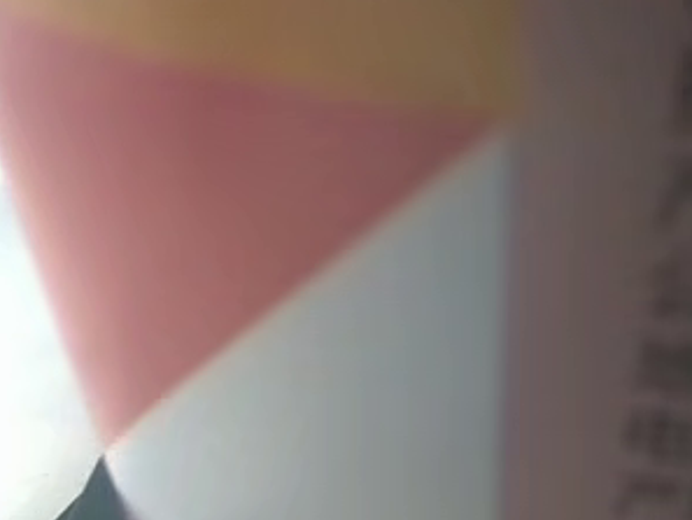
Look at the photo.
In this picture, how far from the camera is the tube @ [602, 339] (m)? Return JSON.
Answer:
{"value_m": 0.043}
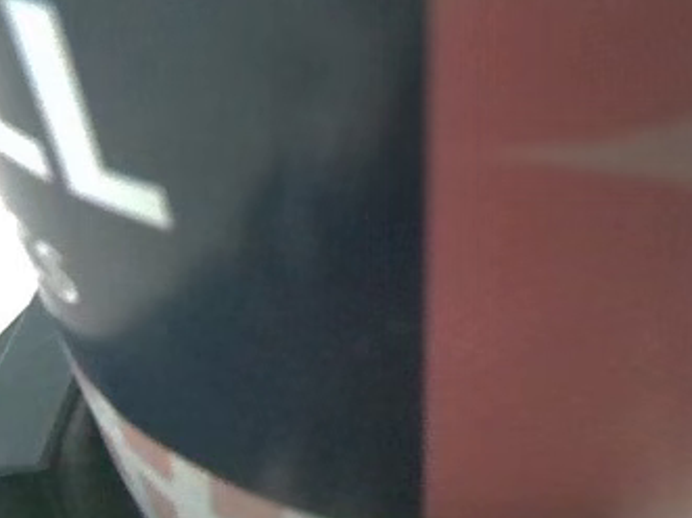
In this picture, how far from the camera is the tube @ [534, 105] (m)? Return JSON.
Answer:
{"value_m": 0.038}
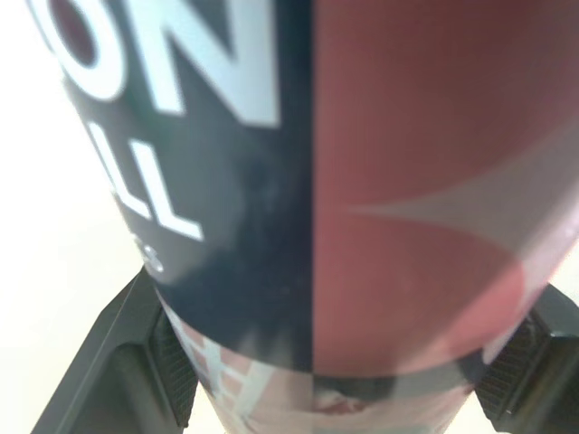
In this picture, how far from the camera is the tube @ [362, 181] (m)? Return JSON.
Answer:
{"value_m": 0.038}
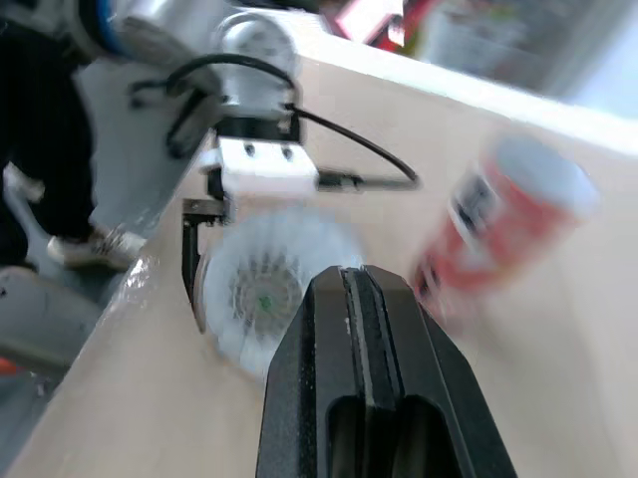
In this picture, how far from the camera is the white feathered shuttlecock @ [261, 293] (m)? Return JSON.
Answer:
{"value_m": 0.208}
